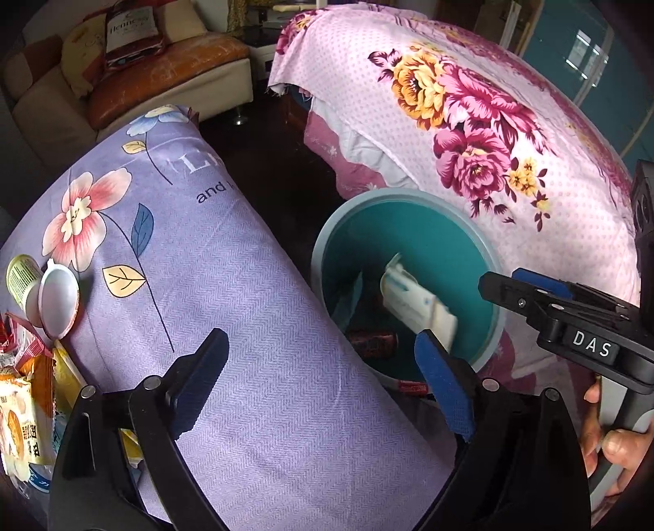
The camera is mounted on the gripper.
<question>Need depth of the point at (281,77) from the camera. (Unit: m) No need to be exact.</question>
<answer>0.44 m</answer>
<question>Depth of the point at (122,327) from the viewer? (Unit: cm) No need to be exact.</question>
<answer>15 cm</answer>
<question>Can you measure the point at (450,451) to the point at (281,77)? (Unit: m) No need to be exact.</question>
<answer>0.69 m</answer>
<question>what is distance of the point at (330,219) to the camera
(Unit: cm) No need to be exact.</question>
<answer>26 cm</answer>
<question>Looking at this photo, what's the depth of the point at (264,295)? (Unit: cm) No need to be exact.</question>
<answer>17 cm</answer>
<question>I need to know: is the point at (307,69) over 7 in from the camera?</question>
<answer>yep</answer>
